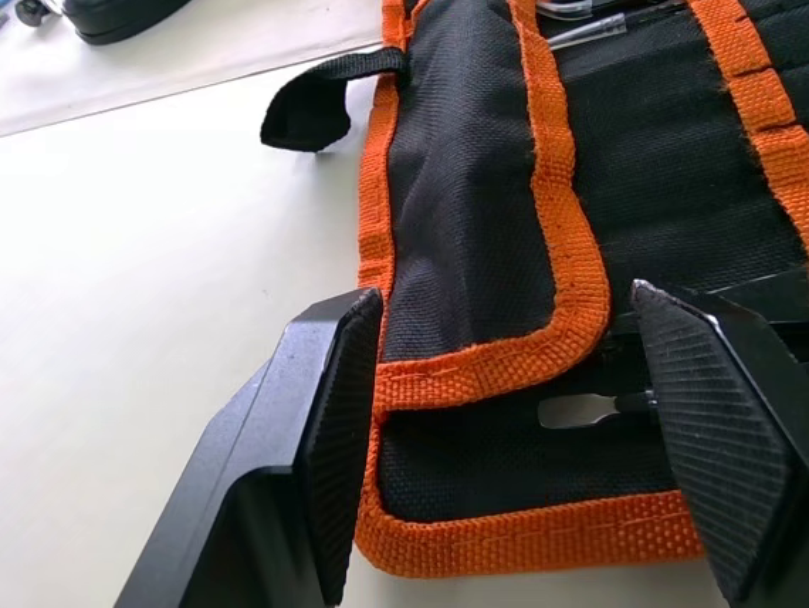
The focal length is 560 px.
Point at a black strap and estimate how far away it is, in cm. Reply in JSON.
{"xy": [307, 118], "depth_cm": 17.6}
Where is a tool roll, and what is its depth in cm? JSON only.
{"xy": [707, 139], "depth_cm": 13.2}
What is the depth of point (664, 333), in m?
0.093
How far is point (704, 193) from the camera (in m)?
0.126
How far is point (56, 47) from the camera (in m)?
0.325
